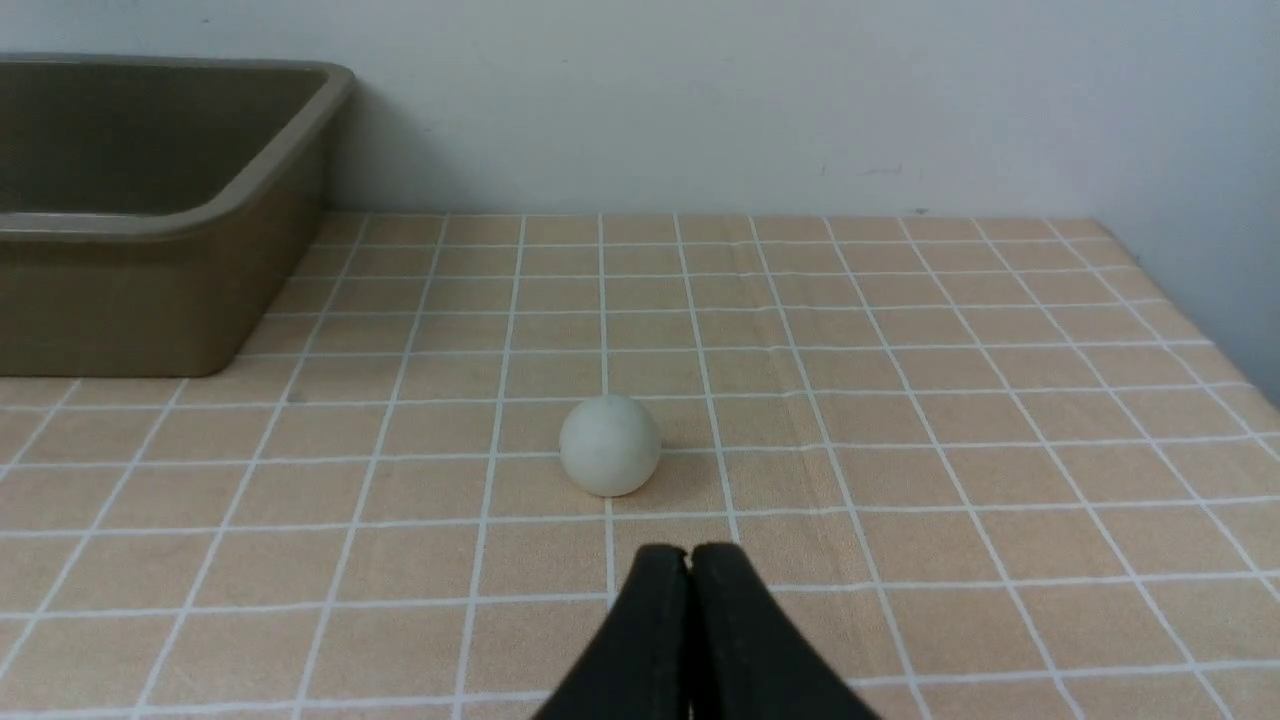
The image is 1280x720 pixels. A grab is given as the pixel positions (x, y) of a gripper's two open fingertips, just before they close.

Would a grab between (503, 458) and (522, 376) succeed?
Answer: No

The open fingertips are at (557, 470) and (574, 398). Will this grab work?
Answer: No

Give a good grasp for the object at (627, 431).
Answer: [[513, 449], [708, 492]]

